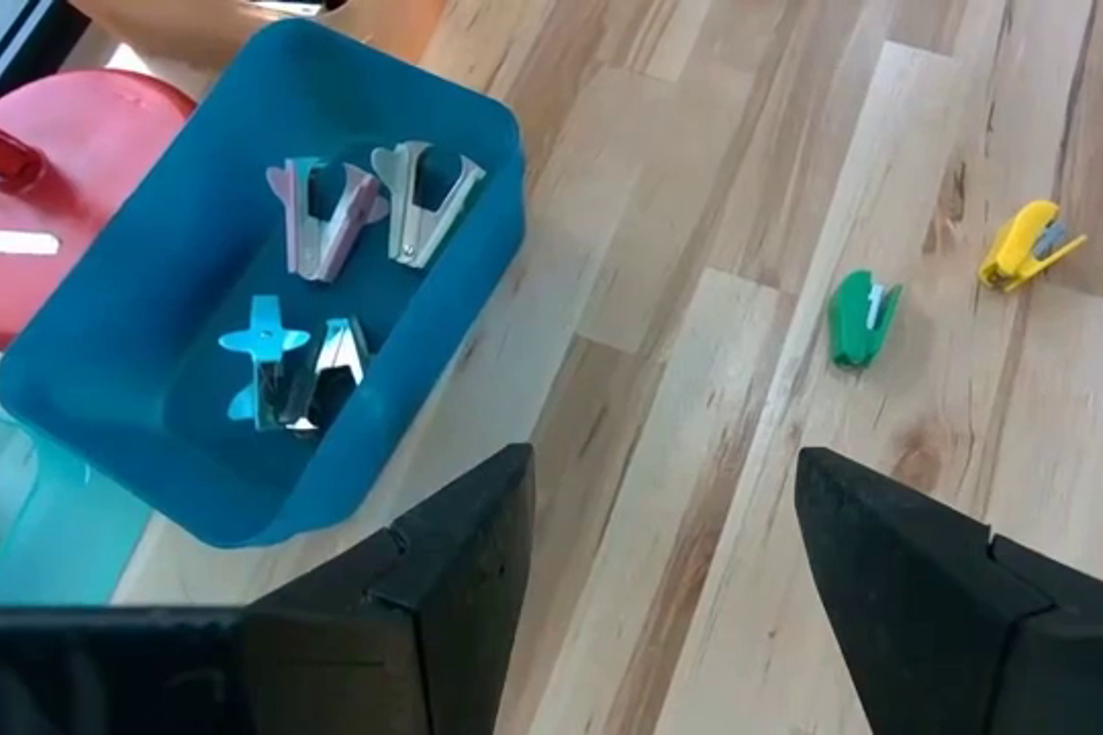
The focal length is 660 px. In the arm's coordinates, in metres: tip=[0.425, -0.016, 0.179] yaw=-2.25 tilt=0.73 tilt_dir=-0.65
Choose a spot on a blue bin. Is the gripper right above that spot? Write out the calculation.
Blue bin: at (121, 380)
Going straight down, the gripper lands at: (648, 578)
Error right in the image ~ -0.223 m
Error up in the image ~ 0.081 m
Image right, in the arm's axes = (cos(yaw), sin(yaw)) = (cos(-2.25), sin(-2.25)) = (-0.628, -0.778)
Image up, in the arm's axes = (-sin(yaw), cos(yaw)) = (0.778, -0.628)
Move = error right * image right + error up * image up = -0.223 * (-0.628, -0.778) + 0.081 * (0.778, -0.628) = (0.203, 0.123) m
Goal = tip + move = (0.425, -0.016) + (0.203, 0.123) = (0.628, 0.107) m
Length of the move = sqrt(0.203**2 + 0.123**2) = 0.237 m
Lined up (within 0.02 m)? 0.237 >= 0.02, so no
